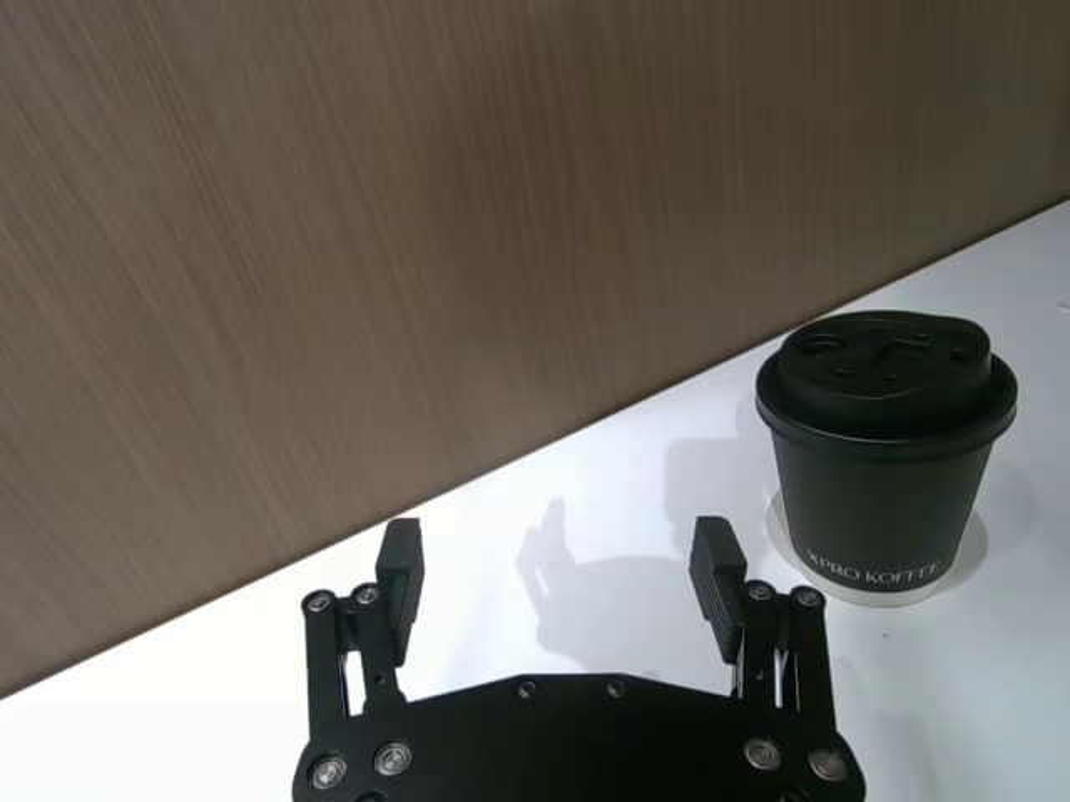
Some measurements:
The cup — how long is it? -> Roughly 0.116 m at its longest.
